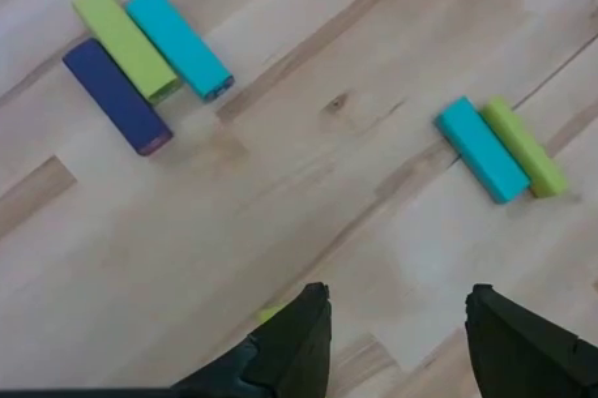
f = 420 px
If the dark purple block near <129, 111> were shoved sideways into the yellow-green block near <550, 184>, which side of the dark purple block near <129, 111> would take the hit, right or left, as the camera sees it?
right

Would a rightward sideways sweep of the gripper, in the camera's view, be the direction that could clip the dark purple block near <129, 111>?
no

If the yellow-green block near <550, 184> had been mistakenly moved to exactly where the cyan block near <460, 124> is, which way would it need to go back in the image, left or right?
right

